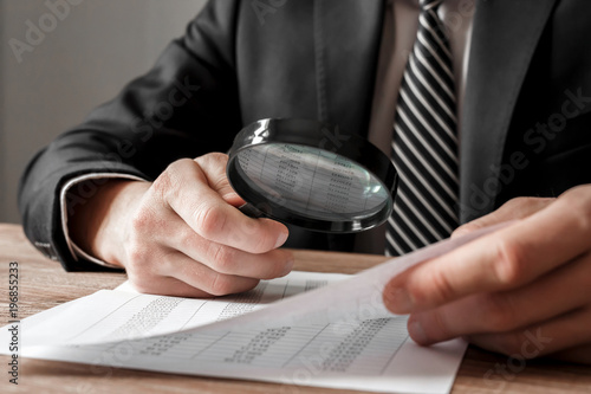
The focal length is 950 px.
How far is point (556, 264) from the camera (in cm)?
48.4
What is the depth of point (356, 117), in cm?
90.9
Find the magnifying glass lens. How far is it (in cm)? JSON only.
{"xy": [312, 181], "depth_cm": 55.0}
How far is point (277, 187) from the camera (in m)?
0.56
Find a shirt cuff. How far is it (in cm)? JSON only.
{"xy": [64, 213], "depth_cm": 73.1}
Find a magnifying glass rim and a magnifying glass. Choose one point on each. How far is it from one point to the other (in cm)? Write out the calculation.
Magnifying glass rim: at (320, 143), depth: about 49.9 cm
Magnifying glass: at (311, 175), depth: about 54.5 cm
Offset across the image: about 1.6 cm
Depth offset = 54.5 - 49.9 = 4.6 cm
Total distance = sqrt(offset across the image^2 + depth offset^2) = sqrt(1.6^2 + 4.6^2) = 4.9 cm
